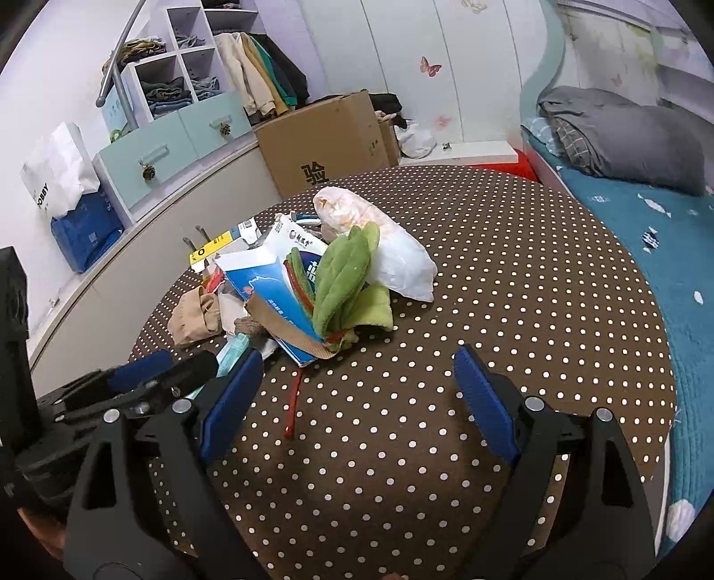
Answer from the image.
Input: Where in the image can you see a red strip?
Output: column 293, row 402
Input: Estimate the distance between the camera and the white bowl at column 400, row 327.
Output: Not found.
